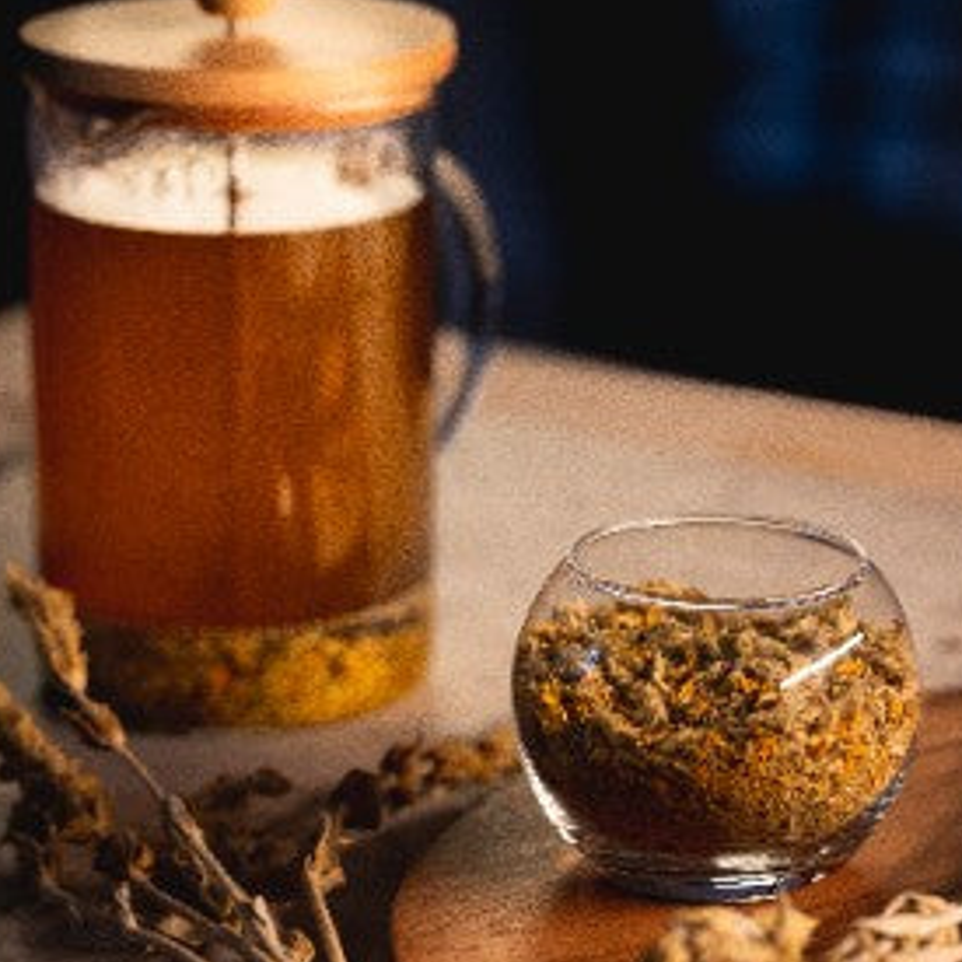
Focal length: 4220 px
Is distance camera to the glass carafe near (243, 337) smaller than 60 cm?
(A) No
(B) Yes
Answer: (A)
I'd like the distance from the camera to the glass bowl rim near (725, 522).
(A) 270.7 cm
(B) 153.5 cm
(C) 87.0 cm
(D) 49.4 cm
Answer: (C)
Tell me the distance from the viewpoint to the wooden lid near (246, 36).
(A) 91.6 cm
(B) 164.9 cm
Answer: (A)
